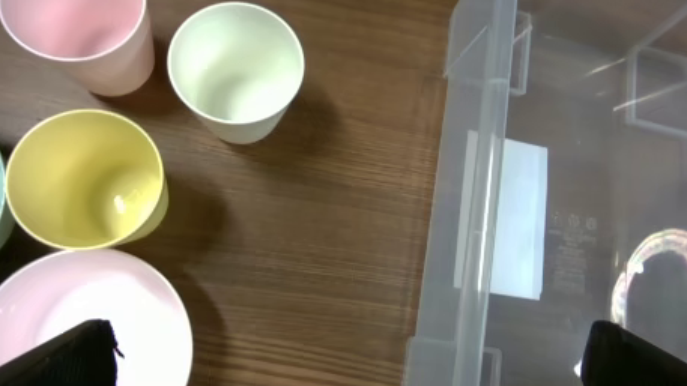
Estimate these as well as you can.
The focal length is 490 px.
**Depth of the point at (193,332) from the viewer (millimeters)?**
Around 332 millimeters.

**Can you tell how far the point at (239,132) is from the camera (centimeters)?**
Maybe 30.8 centimeters.

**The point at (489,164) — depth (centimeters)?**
It's roughly 24.2 centimeters from the lens.

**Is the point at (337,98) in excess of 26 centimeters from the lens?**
yep

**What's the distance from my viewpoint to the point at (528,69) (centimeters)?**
Around 40.6 centimeters.

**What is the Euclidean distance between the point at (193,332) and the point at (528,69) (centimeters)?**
About 33.3 centimeters apart.

